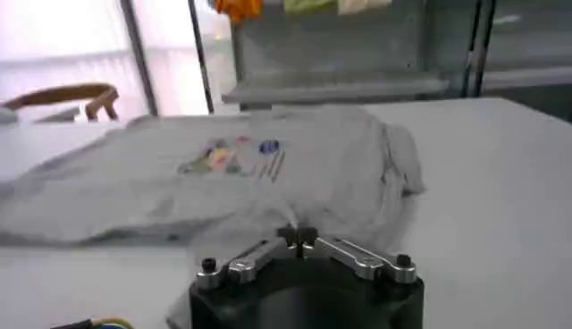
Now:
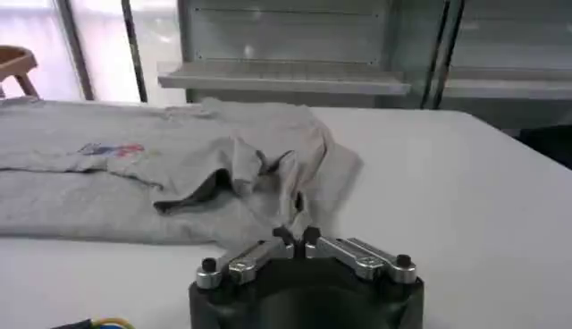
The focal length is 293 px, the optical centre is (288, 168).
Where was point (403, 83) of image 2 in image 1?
[441, 80]
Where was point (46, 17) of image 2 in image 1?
[123, 57]
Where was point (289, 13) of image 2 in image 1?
[328, 29]
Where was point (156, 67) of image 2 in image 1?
[219, 88]
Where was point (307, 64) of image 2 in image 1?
[347, 73]
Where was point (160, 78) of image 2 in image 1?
[223, 96]
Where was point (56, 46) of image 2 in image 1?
[130, 79]
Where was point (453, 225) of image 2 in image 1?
[486, 169]
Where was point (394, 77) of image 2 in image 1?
[432, 76]
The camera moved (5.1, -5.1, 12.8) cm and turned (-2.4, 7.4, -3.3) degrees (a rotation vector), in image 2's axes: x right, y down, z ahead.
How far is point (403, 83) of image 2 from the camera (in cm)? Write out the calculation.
Match in image 1: (441, 80)
Lens distortion: small
Without the rotation = (441, 80) rotated by (2.4, -7.4, 3.3) degrees = (402, 79)
Parallax in y = 79 - 83 = -4 px, too small to triangulate
Depth by eye ≈ 106.6 cm
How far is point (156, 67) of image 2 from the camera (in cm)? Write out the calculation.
Match in image 1: (219, 88)
Lens distortion: small
Without the rotation = (219, 88) rotated by (2.4, -7.4, 3.3) degrees = (182, 66)
Parallax in x = 182 - 156 = 26 px
Pixels from centre = 182 - 288 = -106 px
Depth = (focal length * move right - pixels from centre * move ahead) / parallax = (293 * 5.1 - (-106) * 12.8) / 26 = (1494.3 - (-1356.8)) / 26 = 2851.1 / 26 = 109.7 cm
